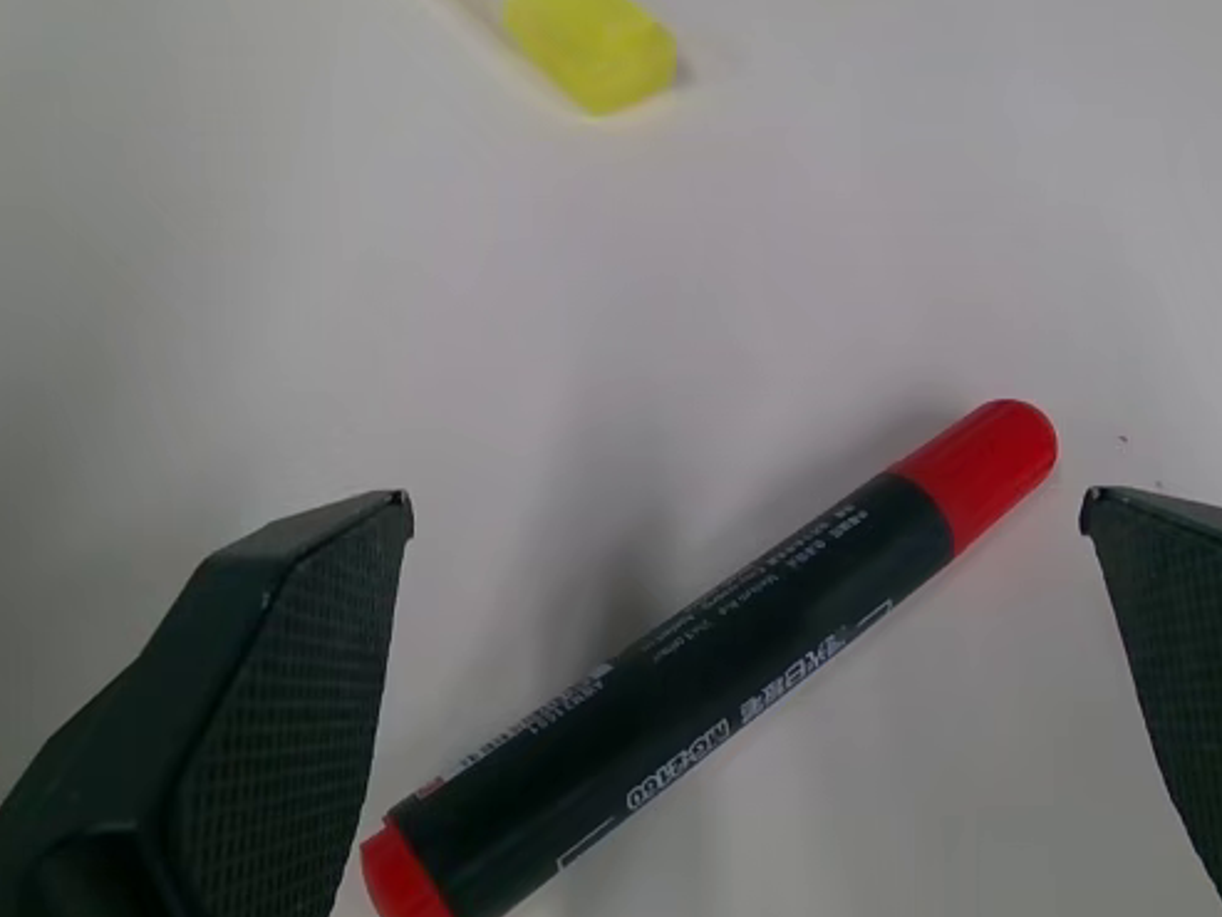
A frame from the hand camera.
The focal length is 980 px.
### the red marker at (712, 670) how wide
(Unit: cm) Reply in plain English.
From the image, the width of the red marker at (712, 670) is estimated at 1.7 cm.

